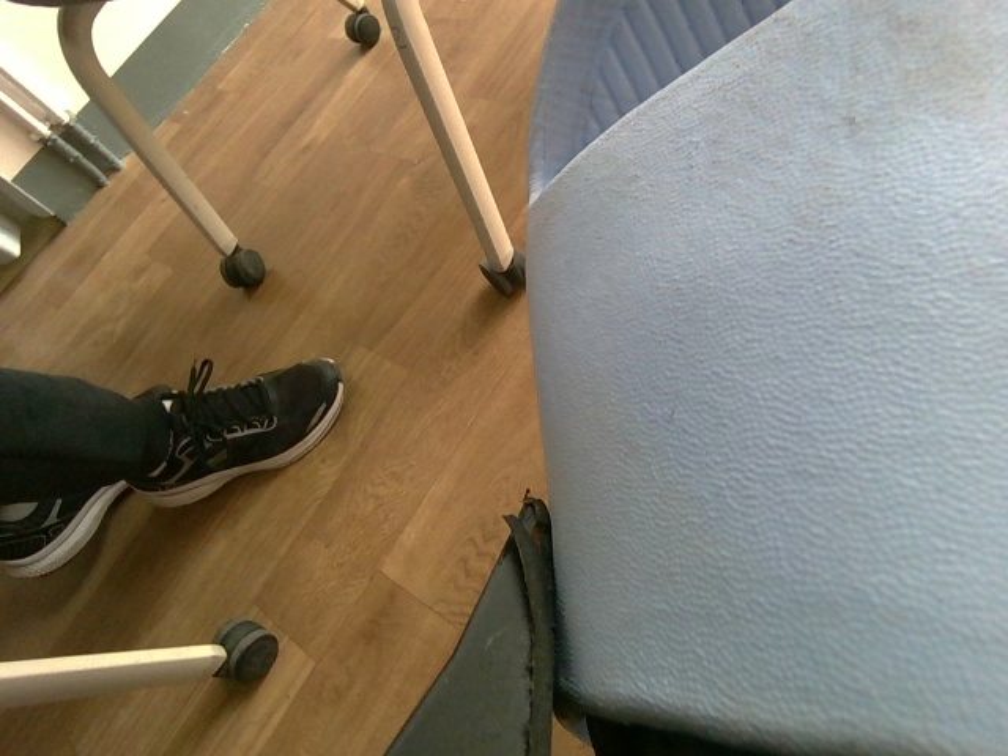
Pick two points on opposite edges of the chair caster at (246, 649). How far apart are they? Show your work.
Real span: about 5.7 cm
Endpoints: (246, 619), (246, 681)
Span in pixels = 681 - 619 = 62 px
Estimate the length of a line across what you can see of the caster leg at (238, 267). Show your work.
Real span: about 5.8 cm
Endpoints: (221, 267), (265, 267)
Span in pixels = 265 - 221 = 44 px
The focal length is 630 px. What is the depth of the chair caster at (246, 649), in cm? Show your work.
Depth = focal length * real span / span in pixels = 630 * 5.7 / 62 = 57.9 cm
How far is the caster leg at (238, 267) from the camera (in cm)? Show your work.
Depth = focal length * real span / span in pixels = 630 * 5.8 / 44 = 83.0 cm
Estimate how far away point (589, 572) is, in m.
0.072
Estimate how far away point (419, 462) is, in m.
0.675
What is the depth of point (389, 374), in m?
0.743
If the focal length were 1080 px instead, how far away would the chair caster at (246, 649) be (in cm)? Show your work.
Depth = focal length * real span / span in pixels = 1080 * 5.7 / 62 = 99.3 cm
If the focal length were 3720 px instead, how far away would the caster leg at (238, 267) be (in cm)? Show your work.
Depth = focal length * real span / span in pixels = 3720 * 5.8 / 44 = 490.4 cm
